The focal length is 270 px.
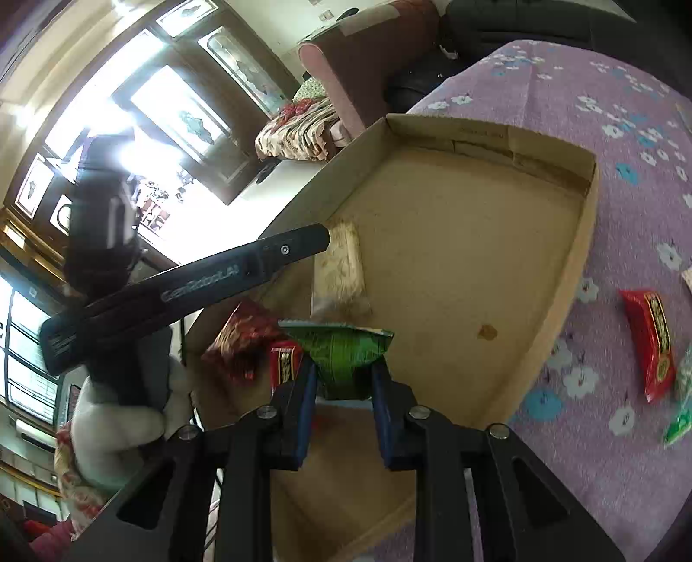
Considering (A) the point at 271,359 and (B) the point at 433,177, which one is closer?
(A) the point at 271,359

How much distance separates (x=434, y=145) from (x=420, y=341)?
181mm

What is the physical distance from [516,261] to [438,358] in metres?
0.076

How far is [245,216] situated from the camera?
220.6 cm

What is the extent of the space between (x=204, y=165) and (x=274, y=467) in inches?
118.95

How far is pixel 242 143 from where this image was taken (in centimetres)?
242.3

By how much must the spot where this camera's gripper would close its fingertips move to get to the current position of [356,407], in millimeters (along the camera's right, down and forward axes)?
(7, 28, 12)

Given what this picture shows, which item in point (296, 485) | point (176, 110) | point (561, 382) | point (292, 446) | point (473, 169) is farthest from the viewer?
point (176, 110)

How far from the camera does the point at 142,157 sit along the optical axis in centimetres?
186.0

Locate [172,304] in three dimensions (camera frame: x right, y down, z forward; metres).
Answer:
(-0.061, 0.004, 0.082)

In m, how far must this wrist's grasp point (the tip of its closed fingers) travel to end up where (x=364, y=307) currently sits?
0.047

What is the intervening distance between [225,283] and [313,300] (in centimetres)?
8.9

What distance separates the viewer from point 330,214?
9.24 inches

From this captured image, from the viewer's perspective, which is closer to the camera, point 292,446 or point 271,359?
point 292,446

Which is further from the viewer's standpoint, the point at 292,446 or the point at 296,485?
the point at 296,485

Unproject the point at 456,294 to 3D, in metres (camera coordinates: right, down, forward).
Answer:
(0.066, 0.001, 0.146)

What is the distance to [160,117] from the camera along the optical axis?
68.92 inches

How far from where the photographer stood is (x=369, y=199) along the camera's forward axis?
0.726 ft

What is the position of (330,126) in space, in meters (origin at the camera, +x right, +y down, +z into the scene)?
(-0.072, -0.962, 1.323)

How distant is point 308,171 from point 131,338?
85.64 inches

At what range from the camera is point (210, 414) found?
0.155 metres

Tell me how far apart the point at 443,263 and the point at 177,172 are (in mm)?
3021

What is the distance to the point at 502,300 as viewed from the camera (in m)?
0.130

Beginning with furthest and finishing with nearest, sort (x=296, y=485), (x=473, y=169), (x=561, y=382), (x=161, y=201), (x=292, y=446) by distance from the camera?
(x=161, y=201)
(x=473, y=169)
(x=296, y=485)
(x=561, y=382)
(x=292, y=446)

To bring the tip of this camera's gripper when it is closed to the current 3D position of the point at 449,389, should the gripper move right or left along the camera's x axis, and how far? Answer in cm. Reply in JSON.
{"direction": "right", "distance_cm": 5.4}

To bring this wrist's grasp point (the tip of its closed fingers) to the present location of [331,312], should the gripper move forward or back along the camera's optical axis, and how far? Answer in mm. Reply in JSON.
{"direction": "forward", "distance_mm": 39}

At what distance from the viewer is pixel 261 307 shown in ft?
0.645
